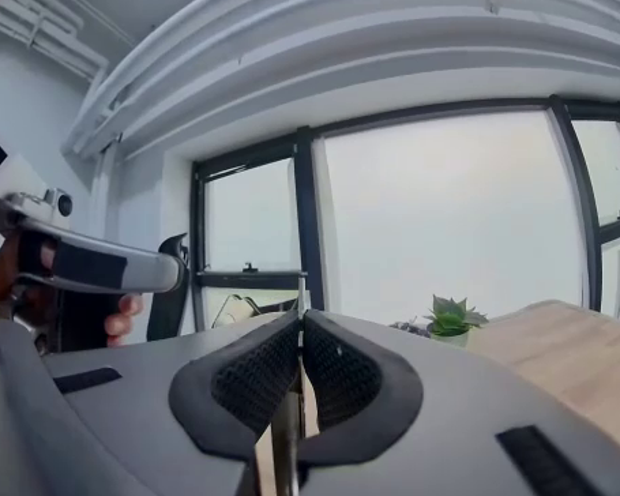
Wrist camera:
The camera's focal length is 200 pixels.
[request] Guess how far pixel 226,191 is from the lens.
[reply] 1337 mm
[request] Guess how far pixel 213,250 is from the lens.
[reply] 1406 mm
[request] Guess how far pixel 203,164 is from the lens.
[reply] 1364 mm
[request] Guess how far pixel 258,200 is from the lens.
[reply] 1265 mm
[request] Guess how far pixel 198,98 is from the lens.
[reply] 962 mm
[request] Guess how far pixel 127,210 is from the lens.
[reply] 1299 mm
